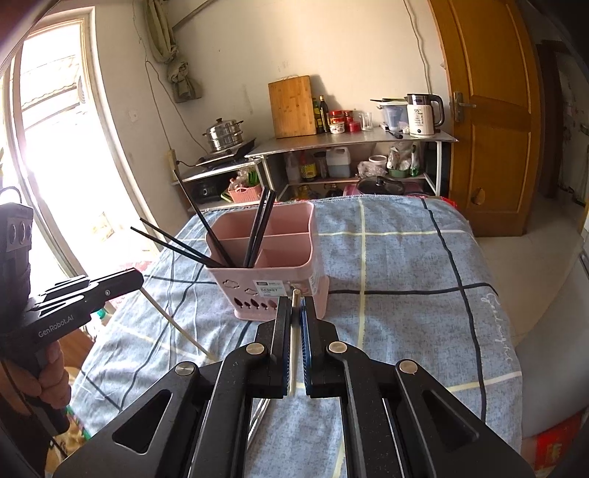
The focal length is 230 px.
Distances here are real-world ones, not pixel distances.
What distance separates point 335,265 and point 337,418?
25.3 cm

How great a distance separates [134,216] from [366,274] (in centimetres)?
159.9

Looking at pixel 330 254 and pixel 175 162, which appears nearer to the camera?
pixel 330 254

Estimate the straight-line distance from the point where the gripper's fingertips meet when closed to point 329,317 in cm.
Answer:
19.8

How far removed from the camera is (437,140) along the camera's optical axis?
88.0 cm

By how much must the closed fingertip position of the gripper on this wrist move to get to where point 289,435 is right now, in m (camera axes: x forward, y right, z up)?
(0.058, -0.005, -0.172)

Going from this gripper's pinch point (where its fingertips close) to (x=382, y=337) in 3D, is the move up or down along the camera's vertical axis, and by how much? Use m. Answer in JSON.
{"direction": "down", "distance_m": 0.080}

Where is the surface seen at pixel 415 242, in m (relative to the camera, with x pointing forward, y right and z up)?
(0.385, 0.231, 0.009)

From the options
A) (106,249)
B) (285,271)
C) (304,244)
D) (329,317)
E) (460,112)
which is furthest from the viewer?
(106,249)

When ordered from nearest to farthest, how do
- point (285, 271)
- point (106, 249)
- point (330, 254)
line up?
1. point (285, 271)
2. point (330, 254)
3. point (106, 249)

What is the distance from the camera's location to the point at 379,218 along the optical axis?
473mm

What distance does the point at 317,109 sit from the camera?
4.366ft

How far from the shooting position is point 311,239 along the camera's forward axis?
10.38 inches

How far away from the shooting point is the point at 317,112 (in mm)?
1347

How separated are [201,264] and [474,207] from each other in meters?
1.57

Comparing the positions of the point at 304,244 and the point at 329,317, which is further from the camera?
the point at 329,317

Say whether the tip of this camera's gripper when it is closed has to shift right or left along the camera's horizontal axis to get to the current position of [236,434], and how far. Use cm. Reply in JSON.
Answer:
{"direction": "left", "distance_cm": 1.6}

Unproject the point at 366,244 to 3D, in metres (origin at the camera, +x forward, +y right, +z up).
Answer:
(0.415, 0.139, 0.005)

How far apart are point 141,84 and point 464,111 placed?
2.04m

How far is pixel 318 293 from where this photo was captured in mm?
308

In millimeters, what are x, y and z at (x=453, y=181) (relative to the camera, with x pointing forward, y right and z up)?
(1088, 982, 401)

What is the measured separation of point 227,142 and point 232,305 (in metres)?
1.33

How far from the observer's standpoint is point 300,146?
3.804 ft

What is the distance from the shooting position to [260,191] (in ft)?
4.52

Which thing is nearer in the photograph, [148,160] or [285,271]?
[285,271]

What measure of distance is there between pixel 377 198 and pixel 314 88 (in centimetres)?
122.2

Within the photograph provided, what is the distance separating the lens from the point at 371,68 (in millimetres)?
1080
